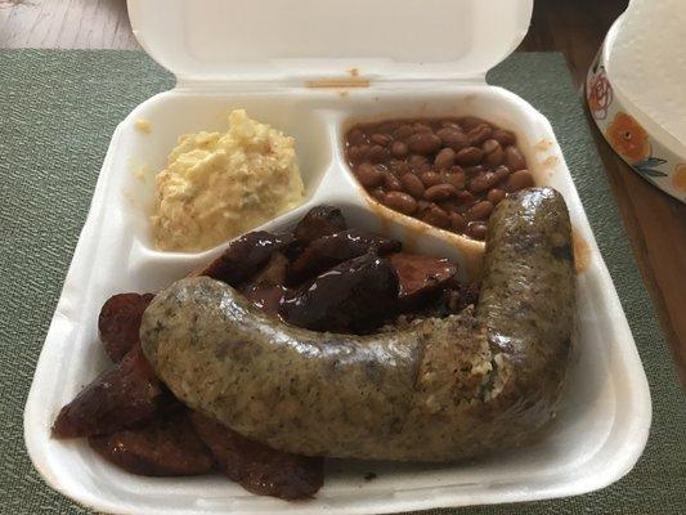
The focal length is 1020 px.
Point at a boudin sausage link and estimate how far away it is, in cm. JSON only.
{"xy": [388, 370], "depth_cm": 38.7}
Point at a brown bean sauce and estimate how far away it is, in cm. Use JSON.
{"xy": [438, 169], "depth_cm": 49.4}
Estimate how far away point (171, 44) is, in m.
0.501
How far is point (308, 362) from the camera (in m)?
0.385
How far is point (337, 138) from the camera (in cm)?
50.5
